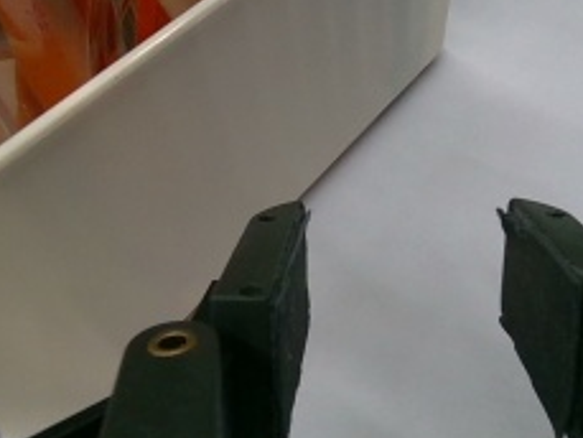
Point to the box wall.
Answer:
[176,141]

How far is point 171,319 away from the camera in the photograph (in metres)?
0.162

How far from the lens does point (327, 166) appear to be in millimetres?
192

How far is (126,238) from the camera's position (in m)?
0.130

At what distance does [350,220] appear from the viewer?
0.616ft

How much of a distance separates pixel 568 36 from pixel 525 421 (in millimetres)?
170

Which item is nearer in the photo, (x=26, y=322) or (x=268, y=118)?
(x=26, y=322)

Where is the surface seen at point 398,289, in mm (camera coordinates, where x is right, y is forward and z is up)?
(33, 169, -22)

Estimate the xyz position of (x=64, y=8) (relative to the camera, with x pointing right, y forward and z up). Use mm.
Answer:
(-44, 113, 41)

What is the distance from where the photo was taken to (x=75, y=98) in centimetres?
10.3

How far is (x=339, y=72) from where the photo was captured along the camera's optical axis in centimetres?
16.8

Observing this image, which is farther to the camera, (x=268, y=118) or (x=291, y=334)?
(x=268, y=118)

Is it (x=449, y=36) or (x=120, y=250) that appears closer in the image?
(x=120, y=250)

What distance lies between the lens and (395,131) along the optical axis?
0.209 m

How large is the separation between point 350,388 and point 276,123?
7.6 cm

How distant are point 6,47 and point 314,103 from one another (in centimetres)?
8.3

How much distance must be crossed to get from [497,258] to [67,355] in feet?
0.402

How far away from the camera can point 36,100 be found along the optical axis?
4.41 inches
